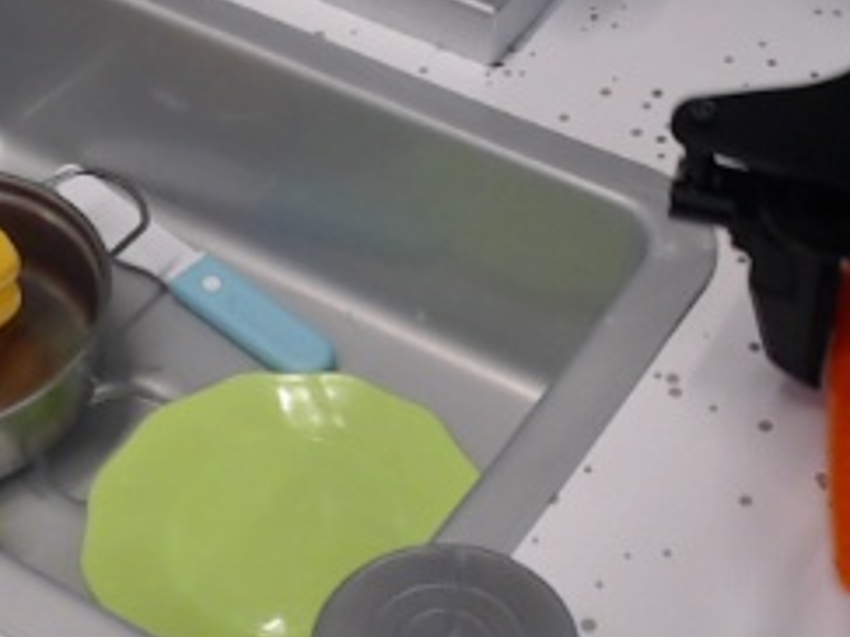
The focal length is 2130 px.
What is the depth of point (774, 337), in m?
0.450
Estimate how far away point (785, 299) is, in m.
0.437
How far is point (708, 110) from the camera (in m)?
0.421
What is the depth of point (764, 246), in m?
0.426
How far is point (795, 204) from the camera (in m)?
0.424
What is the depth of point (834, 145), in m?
0.415
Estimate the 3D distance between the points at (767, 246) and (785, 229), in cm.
0.6
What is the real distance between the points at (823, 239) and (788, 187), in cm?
1.3
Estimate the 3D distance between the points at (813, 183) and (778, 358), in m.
0.044
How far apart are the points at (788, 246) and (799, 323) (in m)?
0.026
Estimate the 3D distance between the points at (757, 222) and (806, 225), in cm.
1.0
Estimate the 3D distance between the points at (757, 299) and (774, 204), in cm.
2.5
